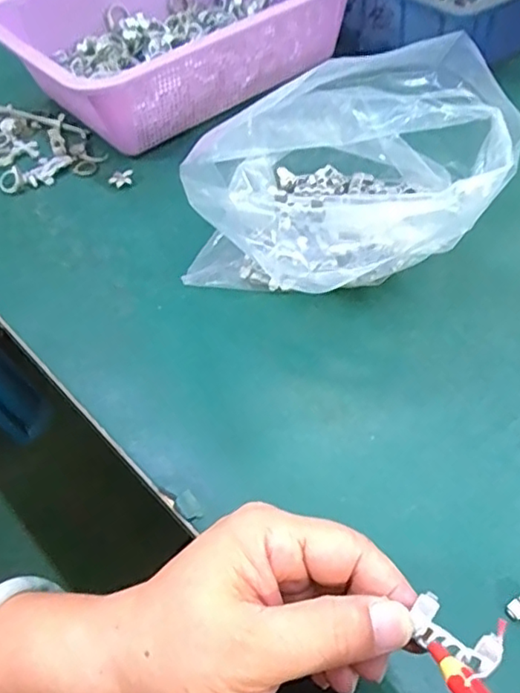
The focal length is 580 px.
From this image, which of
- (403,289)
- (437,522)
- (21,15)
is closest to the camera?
(437,522)

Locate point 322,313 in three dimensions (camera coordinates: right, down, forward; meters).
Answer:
(0.042, -0.022, 0.392)

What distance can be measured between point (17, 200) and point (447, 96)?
0.34 metres

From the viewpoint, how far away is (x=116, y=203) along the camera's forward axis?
482 millimetres

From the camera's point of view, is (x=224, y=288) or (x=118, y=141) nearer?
(x=224, y=288)

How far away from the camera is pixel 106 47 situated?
55.9 centimetres

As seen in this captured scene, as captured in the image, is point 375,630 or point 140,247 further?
point 140,247

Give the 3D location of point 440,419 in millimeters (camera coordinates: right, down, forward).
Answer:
(103, 41, 327)

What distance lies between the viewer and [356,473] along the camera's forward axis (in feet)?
1.02

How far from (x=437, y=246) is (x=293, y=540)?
212mm

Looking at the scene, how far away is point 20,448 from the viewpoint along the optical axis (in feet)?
3.95

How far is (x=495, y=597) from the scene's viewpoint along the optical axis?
26.0 centimetres

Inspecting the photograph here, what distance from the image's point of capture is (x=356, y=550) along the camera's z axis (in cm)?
20.0

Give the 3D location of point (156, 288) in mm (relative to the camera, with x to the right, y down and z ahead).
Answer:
(-73, -40, 419)

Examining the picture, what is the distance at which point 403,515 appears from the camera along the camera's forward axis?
11.49 inches

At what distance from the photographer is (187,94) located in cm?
50.9

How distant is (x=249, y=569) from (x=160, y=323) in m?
0.23

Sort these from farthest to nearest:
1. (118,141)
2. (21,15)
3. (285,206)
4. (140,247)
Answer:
(21,15), (118,141), (140,247), (285,206)

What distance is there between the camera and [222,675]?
0.577 ft

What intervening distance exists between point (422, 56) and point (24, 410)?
1104 millimetres

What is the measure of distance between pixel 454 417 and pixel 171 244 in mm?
238

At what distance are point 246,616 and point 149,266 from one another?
30.1 cm

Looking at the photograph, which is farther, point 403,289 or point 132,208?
point 132,208
